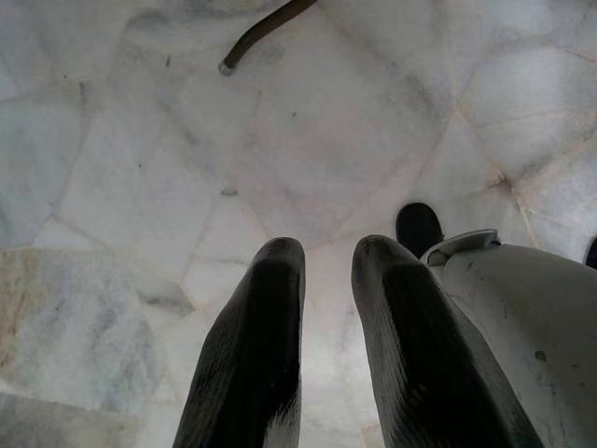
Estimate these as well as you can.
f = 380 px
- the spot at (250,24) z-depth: 710 millimeters
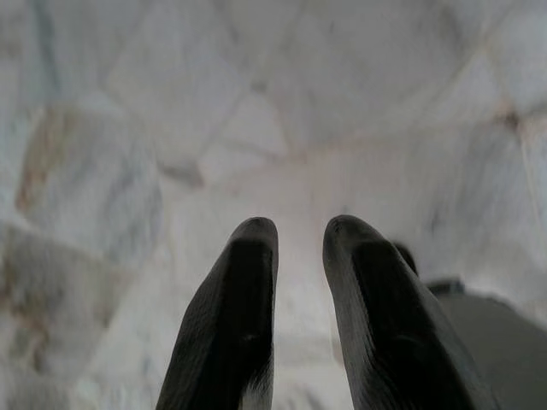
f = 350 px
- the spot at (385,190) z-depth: 654 millimeters
